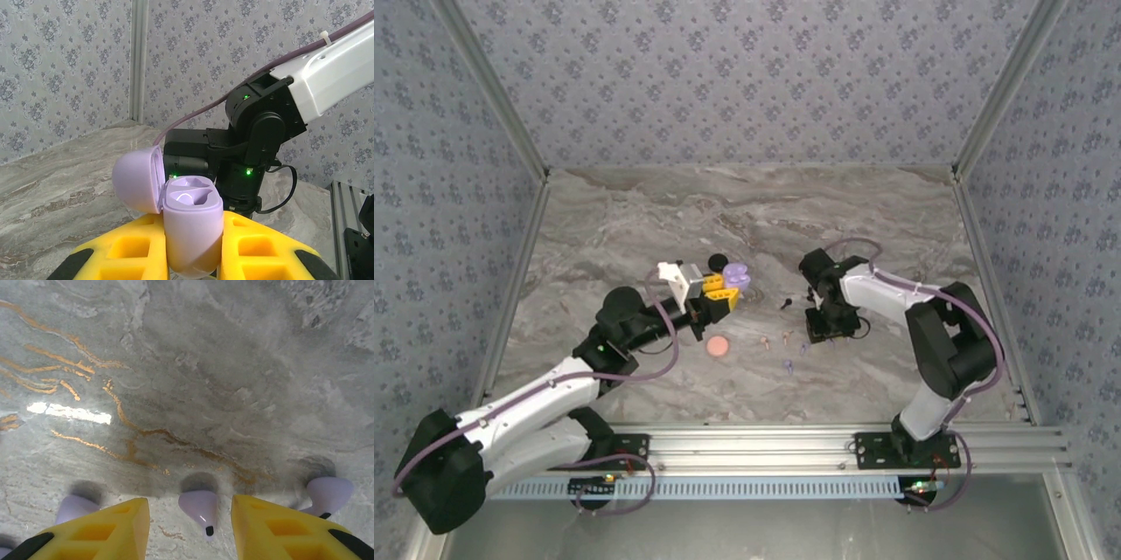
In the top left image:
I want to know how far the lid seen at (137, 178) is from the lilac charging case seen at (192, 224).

2.2 centimetres

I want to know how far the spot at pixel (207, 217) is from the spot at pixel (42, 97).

66.3 centimetres

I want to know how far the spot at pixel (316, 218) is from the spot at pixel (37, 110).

73.1 centimetres

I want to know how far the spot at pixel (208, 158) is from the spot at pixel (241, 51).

56.2 centimetres

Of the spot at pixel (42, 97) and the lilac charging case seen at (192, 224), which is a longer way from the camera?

the spot at pixel (42, 97)

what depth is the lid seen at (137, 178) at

7.3 centimetres

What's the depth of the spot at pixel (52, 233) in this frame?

38.4 centimetres

